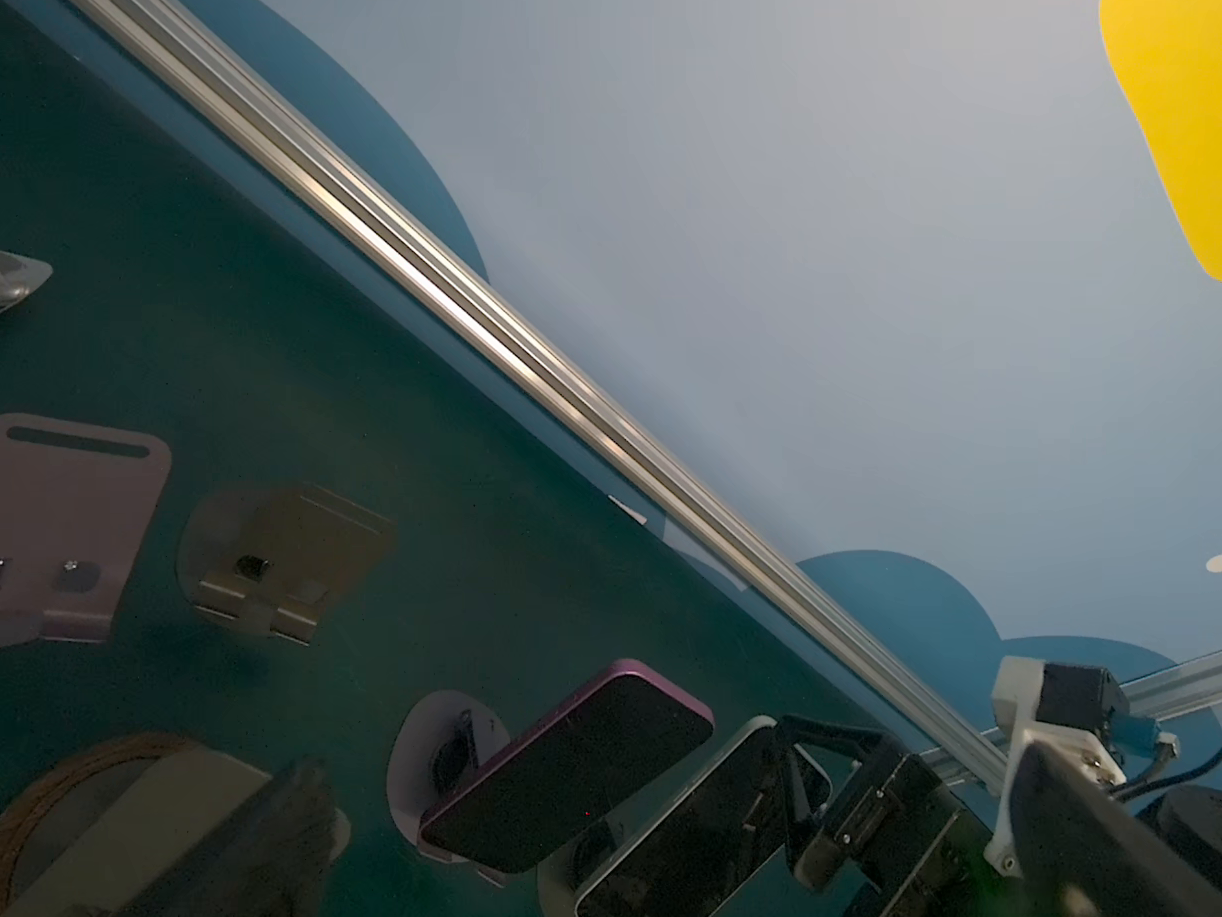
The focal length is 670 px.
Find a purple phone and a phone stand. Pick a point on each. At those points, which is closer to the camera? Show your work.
Purple phone: at (629, 722), depth ≈ 30.5 cm
Phone stand: at (2, 539), depth ≈ 24.5 cm
Compare the depths: 24.5 < 30.5
Answer: phone stand
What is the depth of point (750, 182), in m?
0.458
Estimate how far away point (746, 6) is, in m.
0.394
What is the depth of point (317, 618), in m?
0.340
